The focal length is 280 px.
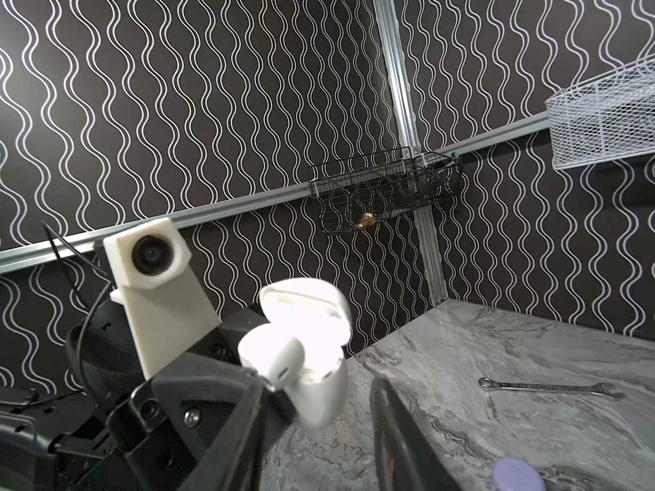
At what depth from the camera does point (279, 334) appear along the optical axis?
10.7 cm

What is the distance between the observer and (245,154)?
1.922 ft

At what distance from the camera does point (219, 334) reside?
16.3 centimetres

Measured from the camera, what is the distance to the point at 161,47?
502mm

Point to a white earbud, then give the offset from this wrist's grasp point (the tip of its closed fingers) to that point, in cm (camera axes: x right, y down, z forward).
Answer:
(281, 365), offset (-1.2, -0.9, 0.1)

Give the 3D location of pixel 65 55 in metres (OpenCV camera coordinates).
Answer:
(-0.437, -0.298, 0.437)

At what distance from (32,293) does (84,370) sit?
0.38m

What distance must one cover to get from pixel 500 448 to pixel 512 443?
0.062 feet

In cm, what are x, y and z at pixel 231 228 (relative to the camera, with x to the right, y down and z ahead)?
(-20.5, -3.5, 57.9)

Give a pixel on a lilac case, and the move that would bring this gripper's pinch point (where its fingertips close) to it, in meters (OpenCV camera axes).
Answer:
(517, 474), offset (0.218, 0.192, 0.225)

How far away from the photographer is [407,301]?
2.774 ft

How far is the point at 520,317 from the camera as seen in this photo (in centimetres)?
64.5

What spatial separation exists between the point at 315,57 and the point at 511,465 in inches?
31.11

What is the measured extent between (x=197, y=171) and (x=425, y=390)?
0.58 metres

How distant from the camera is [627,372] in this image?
438mm

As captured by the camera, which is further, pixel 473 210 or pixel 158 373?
pixel 473 210

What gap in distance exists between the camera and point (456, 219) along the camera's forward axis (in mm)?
787

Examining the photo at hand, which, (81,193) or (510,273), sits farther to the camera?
(510,273)

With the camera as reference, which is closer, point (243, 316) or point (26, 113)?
point (243, 316)
